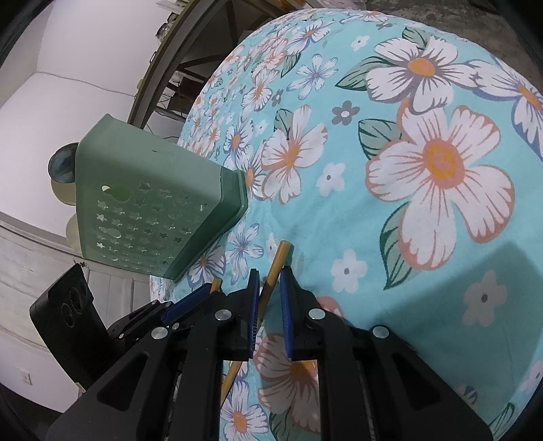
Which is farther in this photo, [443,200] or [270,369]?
[270,369]

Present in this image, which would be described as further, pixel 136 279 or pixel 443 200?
pixel 136 279

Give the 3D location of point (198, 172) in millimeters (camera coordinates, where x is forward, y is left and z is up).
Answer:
(156, 56, 41)

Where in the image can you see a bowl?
(62, 166)

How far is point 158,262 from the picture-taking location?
8.65 inches

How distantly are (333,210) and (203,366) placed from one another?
8.5 cm

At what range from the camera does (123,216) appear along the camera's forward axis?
0.484 feet

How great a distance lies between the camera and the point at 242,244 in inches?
6.03

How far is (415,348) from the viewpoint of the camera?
0.168ft

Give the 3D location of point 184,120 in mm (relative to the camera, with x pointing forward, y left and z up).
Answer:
(1328, 629, 773)

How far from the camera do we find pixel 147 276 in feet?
4.815

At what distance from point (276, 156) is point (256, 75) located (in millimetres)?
148

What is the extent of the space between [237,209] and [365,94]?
0.126 meters

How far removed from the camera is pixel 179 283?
230 millimetres

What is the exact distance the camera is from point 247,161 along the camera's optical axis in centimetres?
18.2

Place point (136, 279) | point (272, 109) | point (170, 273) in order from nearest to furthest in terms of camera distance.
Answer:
point (272, 109) < point (170, 273) < point (136, 279)

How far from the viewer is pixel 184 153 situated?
0.515 feet

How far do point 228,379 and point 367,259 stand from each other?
12.6cm
